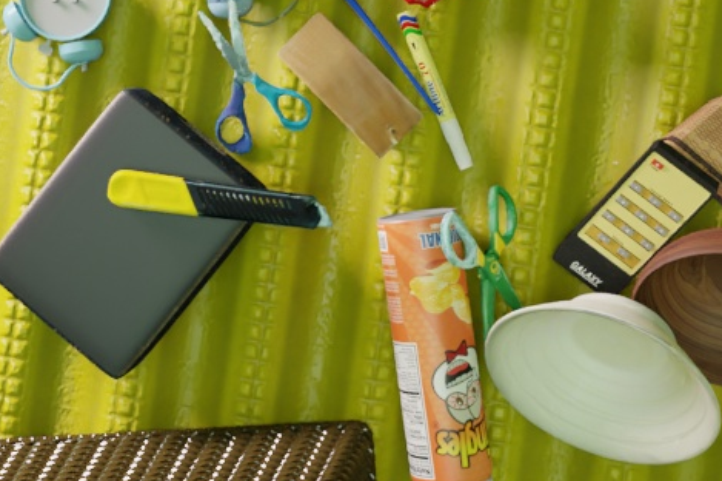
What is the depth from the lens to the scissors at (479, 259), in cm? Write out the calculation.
Edge pixels: (444, 215), (495, 320)
Actual size across the line of sight ≈ 8.9 cm
Apparent size = √((495 − 444)² + (320 − 215)²) = 117 px
Focal length ≈ 1410 px
Depth = focal length × actual size ÷ apparent size = 1410 × 8.9 ÷ 117 = 107.3 cm
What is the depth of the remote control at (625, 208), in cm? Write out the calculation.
Edge pixels: (691, 160), (580, 279)
Actual size across the line of sight ≈ 12.2 cm
Apparent size = √((691 − 580)² + (279 − 160)²) = 163 px
Depth = focal length × actual size ÷ apparent size = 1410 × 12.2 ÷ 163 = 105.5 cm
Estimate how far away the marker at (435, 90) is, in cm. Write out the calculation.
Edge pixels: (404, 11), (466, 169)
Actual size across the line of sight ≈ 13.4 cm
Apparent size = √((466 − 404)² + (169 − 11)²) = 170 px
Depth = focal length × actual size ÷ apparent size = 1410 × 13.4 ÷ 170 = 111.1 cm
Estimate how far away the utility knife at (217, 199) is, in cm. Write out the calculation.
Edge pixels: (106, 188), (329, 216)
Actual size across the line of sight ≈ 16.9 cm
Apparent size = √((329 − 106)² + (216 − 188)²) = 225 px
Depth = focal length × actual size ÷ apparent size = 1410 × 16.9 ÷ 225 = 105.9 cm
